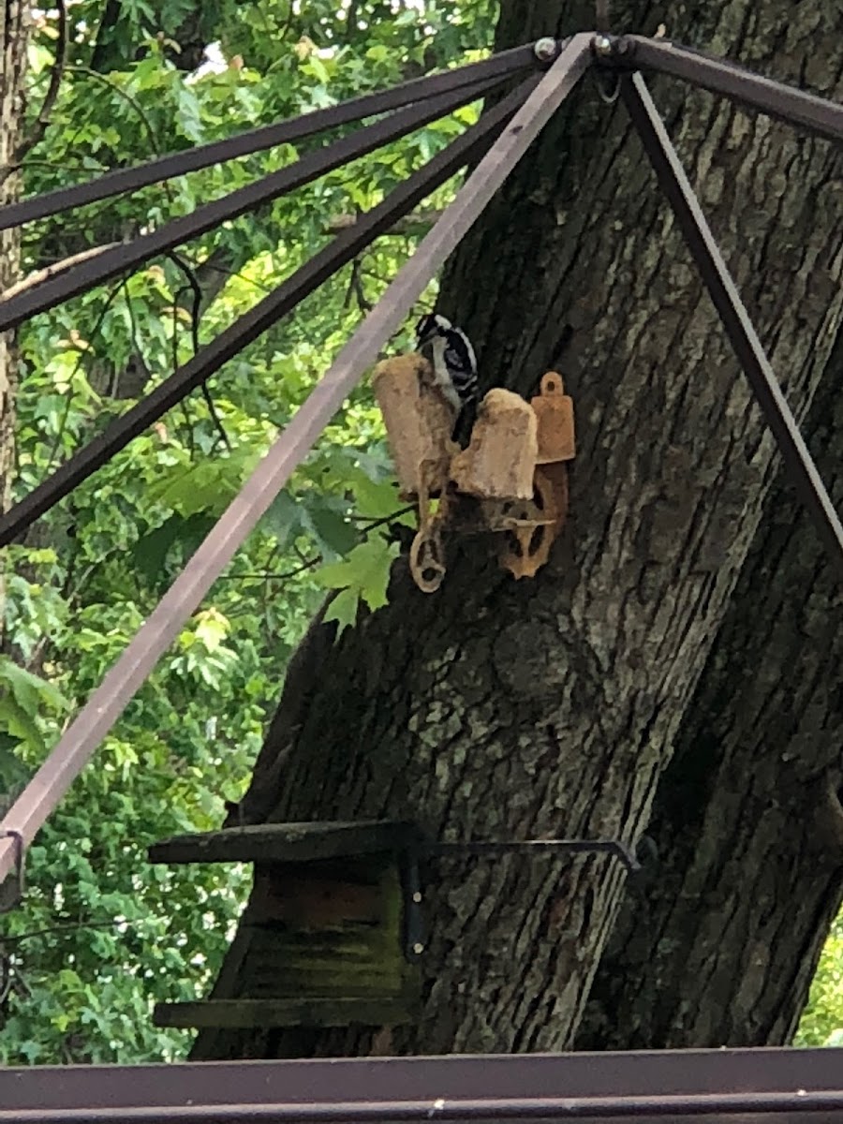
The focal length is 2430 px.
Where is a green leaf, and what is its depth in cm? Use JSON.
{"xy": [360, 578], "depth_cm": 274.5}
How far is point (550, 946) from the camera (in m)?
2.755
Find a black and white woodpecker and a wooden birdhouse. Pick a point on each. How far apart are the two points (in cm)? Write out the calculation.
Black and white woodpecker: pixel (451, 369), depth ≈ 258.9 cm
Wooden birdhouse: pixel (309, 926), depth ≈ 282.7 cm
Difference across the image ≈ 64.9 cm
Depth difference = 282.7 - 258.9 = 23.8 cm
Straight-line distance = √(difference across the image² + depth difference²) = √(64.9² + 23.8²) = 69.1 cm
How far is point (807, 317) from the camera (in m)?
2.703
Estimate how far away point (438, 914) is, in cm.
276.4
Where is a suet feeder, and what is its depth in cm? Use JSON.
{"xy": [479, 468], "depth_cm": 248.5}
